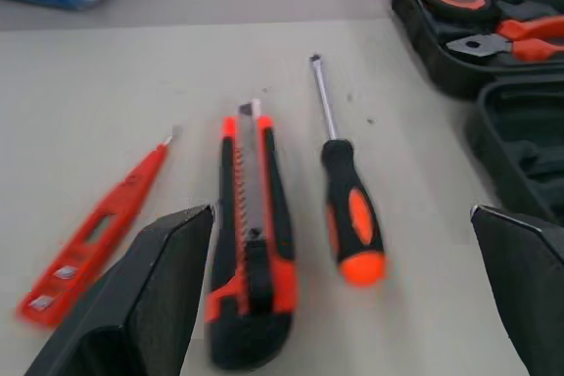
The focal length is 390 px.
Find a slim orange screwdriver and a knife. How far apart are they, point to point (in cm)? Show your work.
Slim orange screwdriver: at (93, 231), depth ≈ 18.7 cm
Knife: at (250, 246), depth ≈ 18.0 cm
Gap across the image ≈ 7.8 cm
Depth gap = 18.7 - 18.0 = 0.7 cm
Straight-line distance = √(gap across the image² + depth gap²) = √(7.8² + 0.7²) = 7.8 cm
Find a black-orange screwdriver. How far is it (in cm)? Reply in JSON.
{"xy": [347, 207], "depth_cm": 20.3}
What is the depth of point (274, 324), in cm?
16.4
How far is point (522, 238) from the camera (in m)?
0.080
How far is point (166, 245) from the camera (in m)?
0.073
